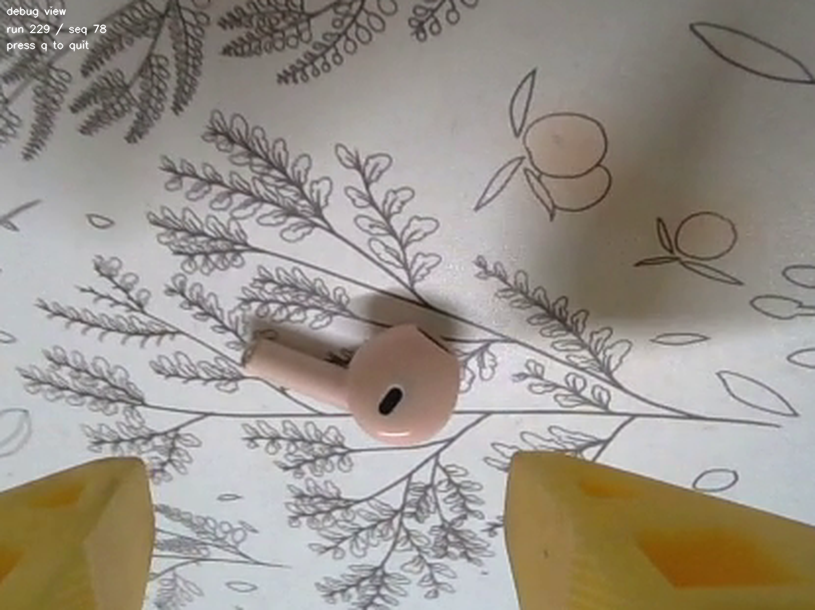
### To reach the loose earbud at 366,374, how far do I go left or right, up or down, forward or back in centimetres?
right: 1 cm, up: 0 cm, forward: 2 cm

